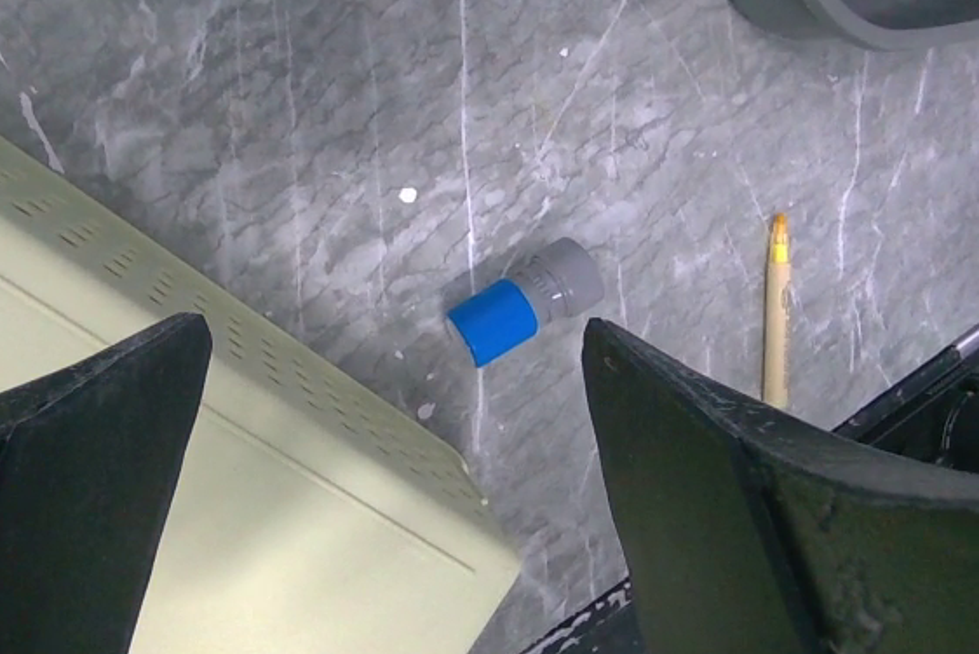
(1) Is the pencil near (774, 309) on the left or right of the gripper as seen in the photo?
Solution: Right, that's it.
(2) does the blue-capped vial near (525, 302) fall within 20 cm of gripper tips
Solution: yes
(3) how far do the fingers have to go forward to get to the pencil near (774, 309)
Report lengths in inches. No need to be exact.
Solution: About 5 in.
